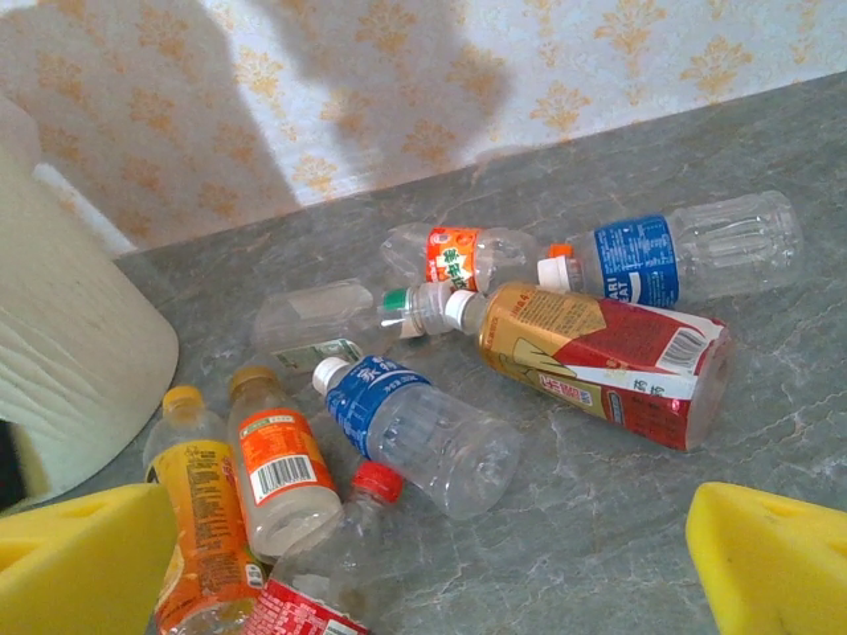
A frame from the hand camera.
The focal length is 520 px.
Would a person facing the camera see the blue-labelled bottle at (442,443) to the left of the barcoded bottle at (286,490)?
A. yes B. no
A. yes
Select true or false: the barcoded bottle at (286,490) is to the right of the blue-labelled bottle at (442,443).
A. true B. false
B. false
